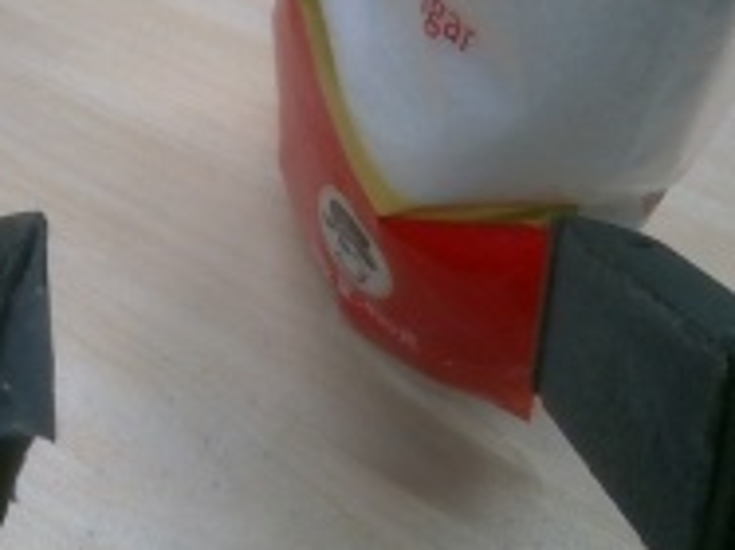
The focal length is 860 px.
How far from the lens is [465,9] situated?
112mm

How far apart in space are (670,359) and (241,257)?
13.0cm

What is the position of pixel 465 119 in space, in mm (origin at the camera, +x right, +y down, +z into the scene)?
(13, -22, 121)

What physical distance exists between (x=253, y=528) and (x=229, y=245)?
0.224 ft

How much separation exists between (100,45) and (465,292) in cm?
15.9

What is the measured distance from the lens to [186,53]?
0.799ft

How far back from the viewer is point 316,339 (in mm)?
188

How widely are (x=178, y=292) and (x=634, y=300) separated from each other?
0.401 feet

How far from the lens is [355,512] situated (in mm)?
164

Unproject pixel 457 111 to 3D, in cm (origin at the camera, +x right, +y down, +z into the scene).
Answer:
(1.2, -2.3, 12.1)

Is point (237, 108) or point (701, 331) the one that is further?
point (237, 108)

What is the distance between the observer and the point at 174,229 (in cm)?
20.1

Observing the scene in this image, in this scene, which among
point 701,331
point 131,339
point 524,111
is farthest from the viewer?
point 131,339

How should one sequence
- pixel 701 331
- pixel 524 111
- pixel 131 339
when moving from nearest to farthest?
pixel 701 331 → pixel 524 111 → pixel 131 339

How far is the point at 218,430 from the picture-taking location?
6.70 inches

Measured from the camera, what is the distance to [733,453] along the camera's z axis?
0.248ft

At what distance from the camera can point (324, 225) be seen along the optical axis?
0.163m

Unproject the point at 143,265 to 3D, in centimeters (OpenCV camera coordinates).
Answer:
(-5.2, -0.2, 19.3)

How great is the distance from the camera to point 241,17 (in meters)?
0.258

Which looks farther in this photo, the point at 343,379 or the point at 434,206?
the point at 343,379

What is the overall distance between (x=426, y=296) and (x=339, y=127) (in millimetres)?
32

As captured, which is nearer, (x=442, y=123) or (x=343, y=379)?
(x=442, y=123)

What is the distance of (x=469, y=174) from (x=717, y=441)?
0.170ft
